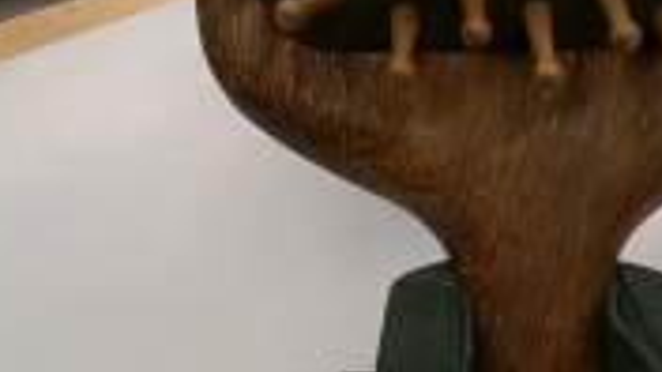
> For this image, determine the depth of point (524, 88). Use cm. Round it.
8 cm
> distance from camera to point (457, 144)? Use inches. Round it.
3 in
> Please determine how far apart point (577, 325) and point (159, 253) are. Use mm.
200 mm
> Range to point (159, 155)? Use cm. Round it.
31 cm
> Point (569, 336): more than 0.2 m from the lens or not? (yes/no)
no
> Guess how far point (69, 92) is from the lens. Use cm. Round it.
36 cm
